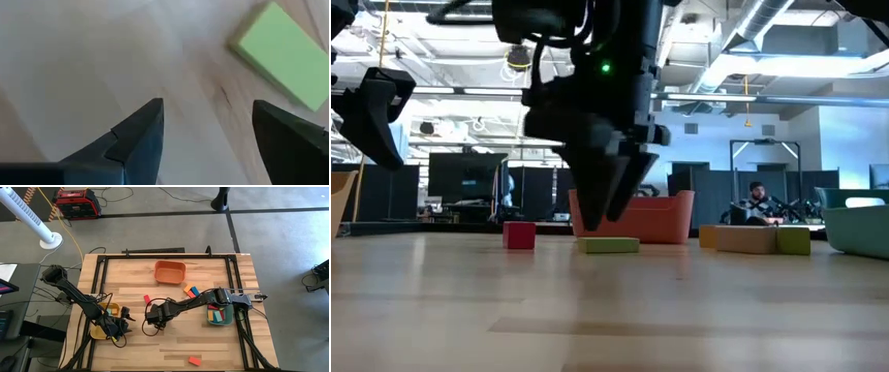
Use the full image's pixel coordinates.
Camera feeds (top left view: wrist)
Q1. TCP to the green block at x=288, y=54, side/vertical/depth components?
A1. Right by 45 mm; up by 13 mm; forward by 34 mm.

